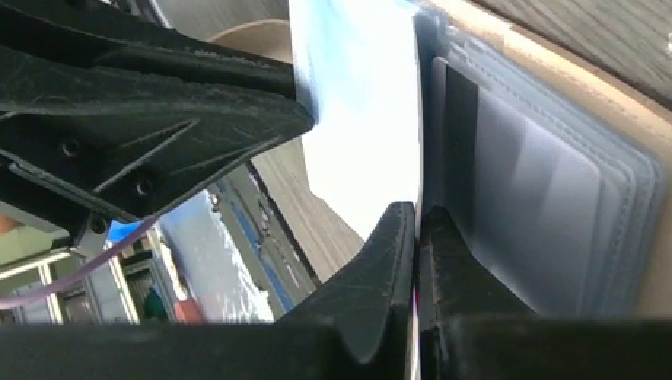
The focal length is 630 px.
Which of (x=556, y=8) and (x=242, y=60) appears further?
(x=242, y=60)

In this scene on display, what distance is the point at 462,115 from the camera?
0.430ft

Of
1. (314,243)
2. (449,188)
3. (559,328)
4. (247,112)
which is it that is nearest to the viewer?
(559,328)

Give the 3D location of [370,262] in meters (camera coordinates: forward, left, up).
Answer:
(0.104, -0.006, -0.012)

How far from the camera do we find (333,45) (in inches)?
7.09

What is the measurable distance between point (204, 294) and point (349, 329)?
2.213 feet

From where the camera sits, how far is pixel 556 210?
110mm

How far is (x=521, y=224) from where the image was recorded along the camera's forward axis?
122 mm

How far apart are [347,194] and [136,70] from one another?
3.16 inches

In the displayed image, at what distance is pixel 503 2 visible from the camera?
0.397ft

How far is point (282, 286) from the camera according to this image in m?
0.384

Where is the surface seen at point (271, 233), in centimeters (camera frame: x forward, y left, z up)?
(37.3, 3.5, -2.4)

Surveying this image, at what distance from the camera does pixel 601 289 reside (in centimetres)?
10.6

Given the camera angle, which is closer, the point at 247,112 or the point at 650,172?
the point at 650,172

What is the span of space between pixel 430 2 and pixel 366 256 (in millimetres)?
65

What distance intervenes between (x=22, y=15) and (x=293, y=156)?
120mm

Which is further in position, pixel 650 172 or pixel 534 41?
pixel 534 41

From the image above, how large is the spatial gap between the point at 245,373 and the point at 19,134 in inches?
7.82

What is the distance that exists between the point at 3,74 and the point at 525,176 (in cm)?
15.4

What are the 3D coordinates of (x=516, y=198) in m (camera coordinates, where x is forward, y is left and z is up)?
(0.121, -0.036, -0.002)

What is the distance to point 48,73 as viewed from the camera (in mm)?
198

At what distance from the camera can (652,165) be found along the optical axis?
0.091 m

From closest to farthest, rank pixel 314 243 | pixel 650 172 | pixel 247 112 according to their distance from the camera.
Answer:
pixel 650 172 → pixel 247 112 → pixel 314 243
